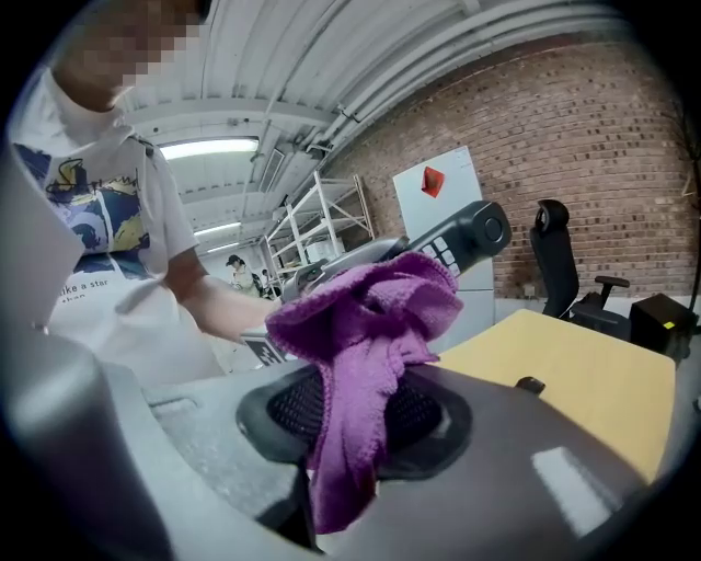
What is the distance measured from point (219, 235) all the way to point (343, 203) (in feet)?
13.075

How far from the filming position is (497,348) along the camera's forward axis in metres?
0.367

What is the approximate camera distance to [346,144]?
1838 millimetres

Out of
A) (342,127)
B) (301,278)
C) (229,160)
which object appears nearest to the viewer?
(301,278)

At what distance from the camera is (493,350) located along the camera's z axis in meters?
0.371

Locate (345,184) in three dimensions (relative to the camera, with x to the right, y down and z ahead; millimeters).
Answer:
(-103, -1058, 1749)

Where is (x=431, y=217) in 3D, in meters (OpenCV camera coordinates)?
(0.458, -0.358, 0.913)

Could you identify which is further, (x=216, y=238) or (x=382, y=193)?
(x=216, y=238)

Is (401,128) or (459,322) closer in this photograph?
(459,322)

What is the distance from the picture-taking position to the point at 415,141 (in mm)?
1265

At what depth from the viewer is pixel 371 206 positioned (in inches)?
75.48

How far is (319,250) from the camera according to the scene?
2.032 metres

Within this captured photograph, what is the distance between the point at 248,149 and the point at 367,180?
1386mm

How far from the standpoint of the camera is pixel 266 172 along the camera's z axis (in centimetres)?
211.0

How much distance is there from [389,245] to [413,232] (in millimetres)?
1016

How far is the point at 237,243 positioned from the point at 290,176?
3376mm

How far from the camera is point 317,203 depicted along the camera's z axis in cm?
208.0

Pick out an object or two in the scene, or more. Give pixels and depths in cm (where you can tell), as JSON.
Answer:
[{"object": "bunched cloth", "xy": [367, 330]}, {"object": "handset", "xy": [466, 240], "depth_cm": 11.7}]
